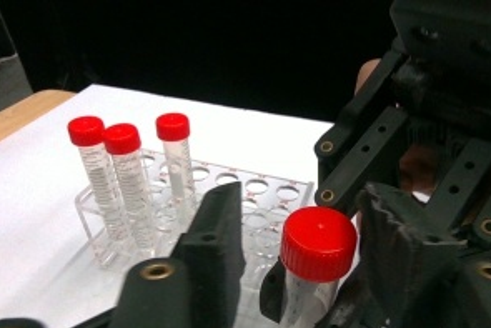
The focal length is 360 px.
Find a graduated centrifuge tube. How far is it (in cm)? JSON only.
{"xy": [120, 137], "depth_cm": 21.2}
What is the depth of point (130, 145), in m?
0.215
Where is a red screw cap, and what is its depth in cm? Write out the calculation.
Pixel: (84, 127)
Endpoints: (69, 131), (102, 131)
Size in the image = 102 − 69 = 33 px
True size ≈ 1.9 cm
Distance = focal length × true size / size in the image = 360 × 1.9 / 33 = 20.7 cm
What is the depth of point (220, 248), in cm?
7.5
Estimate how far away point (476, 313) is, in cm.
5.6
